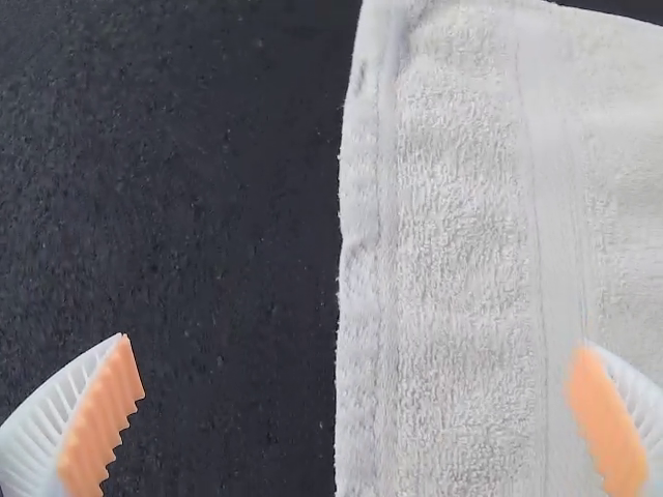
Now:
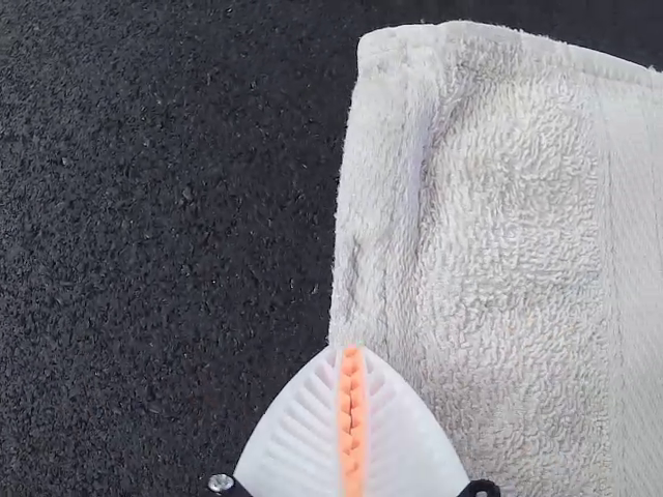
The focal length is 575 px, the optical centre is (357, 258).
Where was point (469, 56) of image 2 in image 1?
out of view
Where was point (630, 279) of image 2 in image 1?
[519, 110]
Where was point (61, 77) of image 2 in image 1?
out of view
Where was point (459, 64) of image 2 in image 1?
out of view
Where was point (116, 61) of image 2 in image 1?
out of view
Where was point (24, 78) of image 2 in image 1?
out of view
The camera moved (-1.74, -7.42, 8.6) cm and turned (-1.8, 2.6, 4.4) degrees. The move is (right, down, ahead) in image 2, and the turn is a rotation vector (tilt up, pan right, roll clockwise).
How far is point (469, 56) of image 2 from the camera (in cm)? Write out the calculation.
Same point in image 1: out of view, so can't triangulate
Depth by eye ≈ 13.6 cm
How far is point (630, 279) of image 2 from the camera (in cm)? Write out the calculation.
Same point in image 1: (519, 110)
Lens distortion: too large to triangulate
Depth by eye ≈ 12.5 cm
